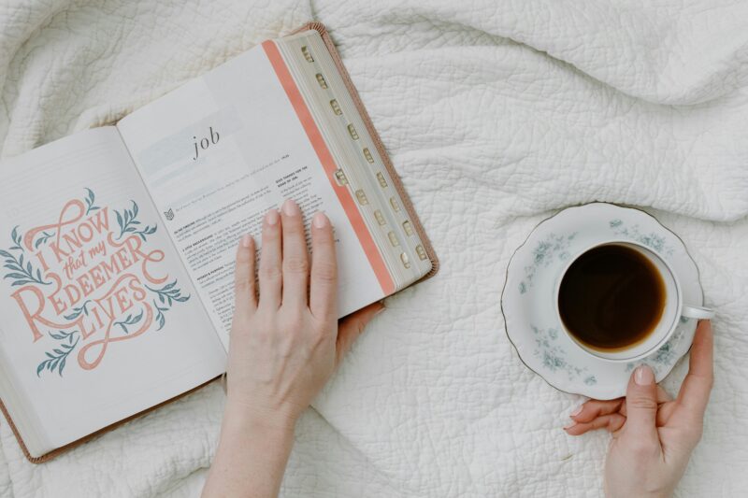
Along its longest axis, how long is the white teacup located at (664, 320)?
Physically, the white teacup located at (664, 320) is about 112 millimeters in length.
What's the depth to the black coffee located at (611, 297)?
From where the picture was taken, the black coffee located at (611, 297) is about 658 millimeters away.
What's the grasp width for the black coffee located at (611, 297)?
In reality, the black coffee located at (611, 297) is 79 millimeters wide.
Would the saucer located at (540, 305) go between two walls 300 millimeters apart?
Yep.
Please work out how wide the white teacup located at (664, 320) is.
A grasp on the white teacup located at (664, 320) requires a jaw opening of about 80 millimeters.
